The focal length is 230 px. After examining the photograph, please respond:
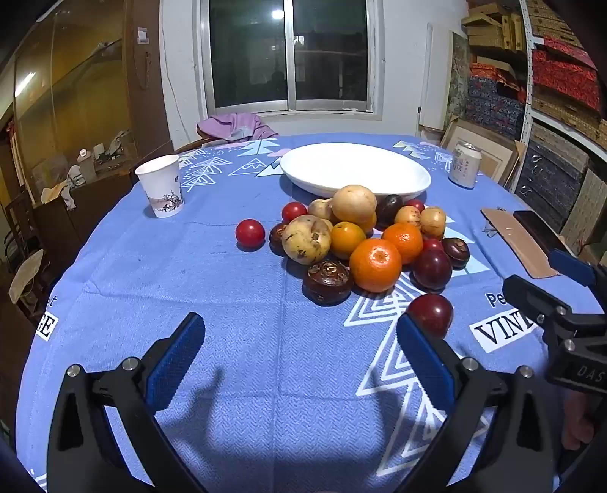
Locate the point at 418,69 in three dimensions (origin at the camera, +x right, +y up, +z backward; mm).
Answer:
(788, 1198, -1049)

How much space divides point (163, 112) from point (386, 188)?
143.0 cm

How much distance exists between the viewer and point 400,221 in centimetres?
24.7

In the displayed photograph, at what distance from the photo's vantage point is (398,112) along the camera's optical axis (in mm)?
1272

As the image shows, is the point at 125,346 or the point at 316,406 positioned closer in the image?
the point at 316,406

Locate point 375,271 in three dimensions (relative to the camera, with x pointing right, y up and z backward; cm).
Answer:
(6.2, -1.8, -18.5)

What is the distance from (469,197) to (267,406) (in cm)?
46.4

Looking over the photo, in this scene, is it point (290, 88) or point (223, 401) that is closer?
point (223, 401)

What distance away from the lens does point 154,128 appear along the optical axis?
100.9cm

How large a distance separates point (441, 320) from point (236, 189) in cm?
35.2

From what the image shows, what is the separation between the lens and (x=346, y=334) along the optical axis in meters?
0.172

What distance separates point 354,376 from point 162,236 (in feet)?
0.928

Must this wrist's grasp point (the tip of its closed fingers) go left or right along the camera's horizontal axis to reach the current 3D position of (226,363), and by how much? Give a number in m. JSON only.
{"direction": "left", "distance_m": 0.054}

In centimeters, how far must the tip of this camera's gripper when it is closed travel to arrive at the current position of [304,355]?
5.1

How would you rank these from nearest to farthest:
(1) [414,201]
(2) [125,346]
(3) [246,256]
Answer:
(2) [125,346] < (3) [246,256] < (1) [414,201]

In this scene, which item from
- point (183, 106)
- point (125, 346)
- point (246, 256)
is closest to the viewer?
point (125, 346)

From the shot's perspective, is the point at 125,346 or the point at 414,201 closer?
the point at 125,346

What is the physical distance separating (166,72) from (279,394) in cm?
163.4

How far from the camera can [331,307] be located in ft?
0.633

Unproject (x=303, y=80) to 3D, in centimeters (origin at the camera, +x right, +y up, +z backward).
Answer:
(2.5, 109.1, -122.1)

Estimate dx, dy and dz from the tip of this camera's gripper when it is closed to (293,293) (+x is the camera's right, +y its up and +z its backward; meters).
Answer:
(-0.005, -0.004, -0.075)

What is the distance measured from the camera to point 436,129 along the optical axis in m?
1.291

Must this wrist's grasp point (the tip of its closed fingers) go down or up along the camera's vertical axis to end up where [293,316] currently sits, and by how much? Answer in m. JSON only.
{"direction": "down", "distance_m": 0.020}

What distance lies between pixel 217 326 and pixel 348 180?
0.304 metres

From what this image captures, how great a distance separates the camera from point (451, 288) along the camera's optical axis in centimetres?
19.9

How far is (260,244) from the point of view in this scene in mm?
260

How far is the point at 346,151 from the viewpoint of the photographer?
1.491 feet
